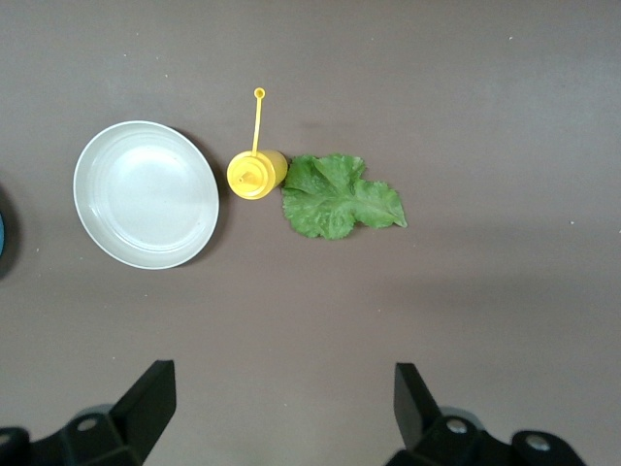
[request] The cream-white plate — depth?
[reply] 51.2 cm
[request] For a two-finger grasp, how wide is the cream-white plate?
[reply] 19.5 cm
[request] Measure longest side of the lettuce leaf.
[reply] 15.0 cm
[request] I'm about to grab the lettuce leaf. How wide is it?
[reply] 10.1 cm
